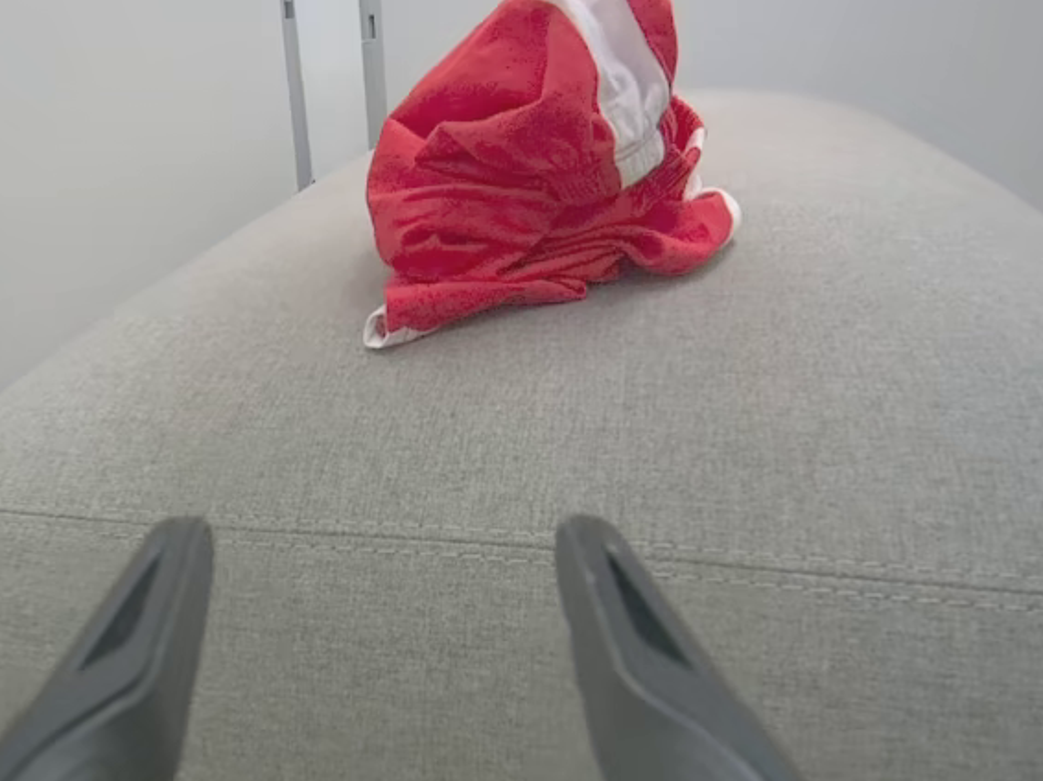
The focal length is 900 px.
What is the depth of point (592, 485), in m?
0.270
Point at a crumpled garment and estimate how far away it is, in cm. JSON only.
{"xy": [539, 157], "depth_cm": 32.7}
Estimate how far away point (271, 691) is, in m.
0.280
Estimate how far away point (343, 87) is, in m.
1.437
